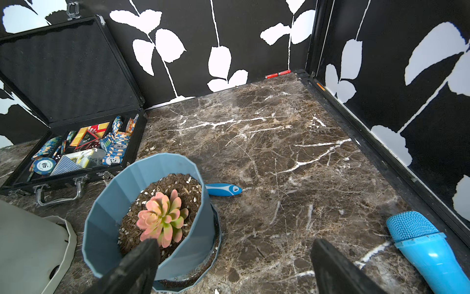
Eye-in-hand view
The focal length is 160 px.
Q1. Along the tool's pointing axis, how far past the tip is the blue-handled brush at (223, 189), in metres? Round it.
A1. The blue-handled brush at (223, 189) is 0.18 m ahead.

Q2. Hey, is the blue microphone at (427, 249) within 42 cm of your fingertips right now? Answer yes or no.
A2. yes

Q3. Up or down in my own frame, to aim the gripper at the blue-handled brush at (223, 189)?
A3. It's down.

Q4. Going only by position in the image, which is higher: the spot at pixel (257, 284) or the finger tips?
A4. The finger tips are higher in the image.

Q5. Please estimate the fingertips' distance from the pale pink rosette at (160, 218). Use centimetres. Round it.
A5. My estimate: 14 cm.

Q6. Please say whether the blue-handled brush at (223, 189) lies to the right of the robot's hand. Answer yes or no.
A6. no

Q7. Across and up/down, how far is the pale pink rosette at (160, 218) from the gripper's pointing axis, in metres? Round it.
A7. It's 0.09 m left and 0.07 m down in the gripper's frame.

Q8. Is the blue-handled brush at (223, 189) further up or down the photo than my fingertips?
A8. In the photo, the blue-handled brush at (223, 189) appears further up.

